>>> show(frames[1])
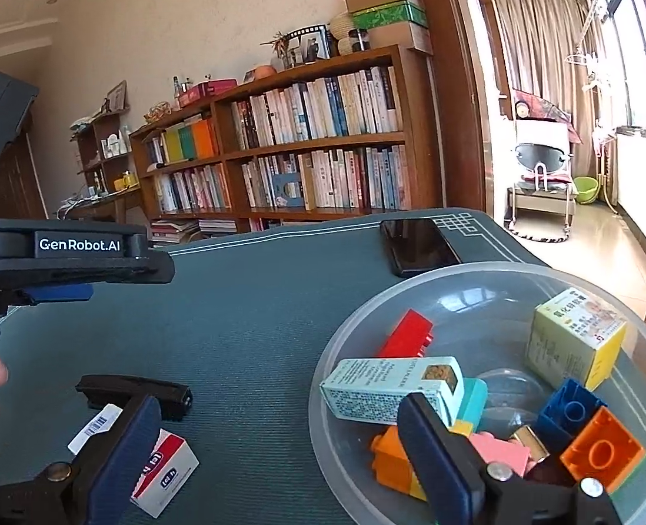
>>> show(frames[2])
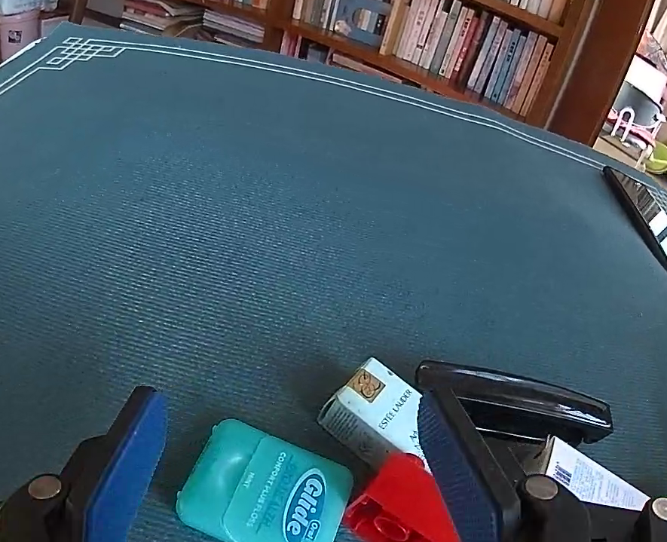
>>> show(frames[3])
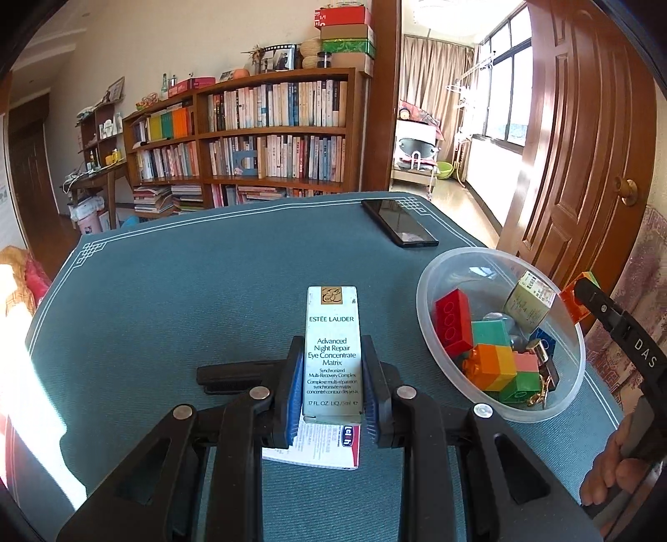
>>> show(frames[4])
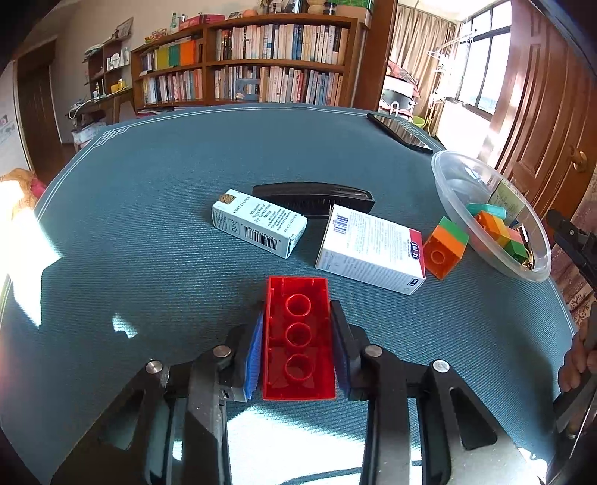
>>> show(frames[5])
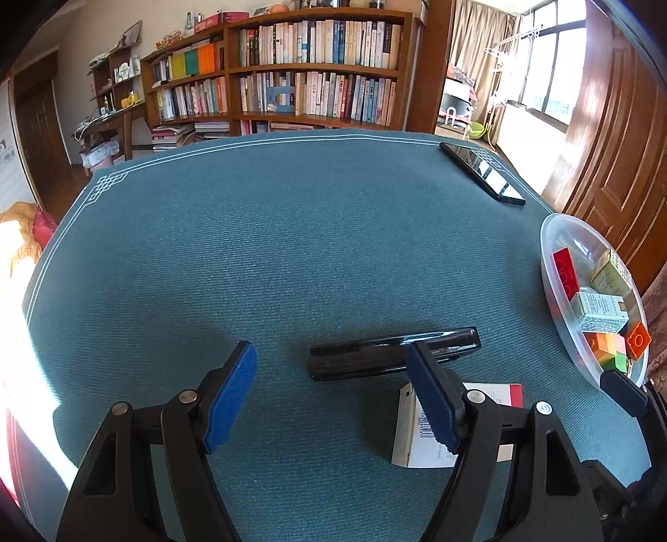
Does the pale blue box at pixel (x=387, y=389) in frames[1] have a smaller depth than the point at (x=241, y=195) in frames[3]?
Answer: yep
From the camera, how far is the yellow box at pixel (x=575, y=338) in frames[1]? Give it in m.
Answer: 0.159 metres
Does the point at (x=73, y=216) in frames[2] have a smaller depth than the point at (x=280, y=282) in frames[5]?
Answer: nope
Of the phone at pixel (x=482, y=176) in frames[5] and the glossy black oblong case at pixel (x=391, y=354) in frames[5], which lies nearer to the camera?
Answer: the glossy black oblong case
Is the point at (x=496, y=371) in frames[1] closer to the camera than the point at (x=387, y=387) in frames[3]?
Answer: nope
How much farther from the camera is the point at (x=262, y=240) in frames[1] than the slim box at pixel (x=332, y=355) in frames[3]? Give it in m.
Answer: 0.422 metres
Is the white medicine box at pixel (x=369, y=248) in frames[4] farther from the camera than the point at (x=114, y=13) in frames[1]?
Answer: nope
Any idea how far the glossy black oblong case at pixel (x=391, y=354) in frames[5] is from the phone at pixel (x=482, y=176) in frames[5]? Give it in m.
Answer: 0.327 metres
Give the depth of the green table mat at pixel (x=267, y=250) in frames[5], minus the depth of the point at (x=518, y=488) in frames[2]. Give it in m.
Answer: 0.118 metres
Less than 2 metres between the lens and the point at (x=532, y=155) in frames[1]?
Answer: nope
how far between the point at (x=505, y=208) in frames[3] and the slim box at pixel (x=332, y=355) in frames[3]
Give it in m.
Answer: 3.001 metres
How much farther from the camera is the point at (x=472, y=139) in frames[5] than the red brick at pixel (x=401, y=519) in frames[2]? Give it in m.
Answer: 3.082 metres
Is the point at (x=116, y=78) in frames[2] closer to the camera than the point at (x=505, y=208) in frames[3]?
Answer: yep
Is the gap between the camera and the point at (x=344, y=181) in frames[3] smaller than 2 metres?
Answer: yep
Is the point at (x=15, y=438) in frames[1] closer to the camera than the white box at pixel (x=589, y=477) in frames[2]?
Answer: nope
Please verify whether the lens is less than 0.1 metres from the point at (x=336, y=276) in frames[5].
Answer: nope
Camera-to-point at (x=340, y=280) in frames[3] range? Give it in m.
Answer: 0.302 metres
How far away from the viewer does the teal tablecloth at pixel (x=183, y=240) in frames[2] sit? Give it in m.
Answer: 0.219 metres
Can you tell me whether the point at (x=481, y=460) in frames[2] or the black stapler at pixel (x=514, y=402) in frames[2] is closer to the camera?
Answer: the point at (x=481, y=460) in frames[2]
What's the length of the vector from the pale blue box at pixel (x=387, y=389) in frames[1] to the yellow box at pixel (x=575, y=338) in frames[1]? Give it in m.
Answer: 0.112 metres
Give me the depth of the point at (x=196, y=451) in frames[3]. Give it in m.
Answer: 0.055 metres
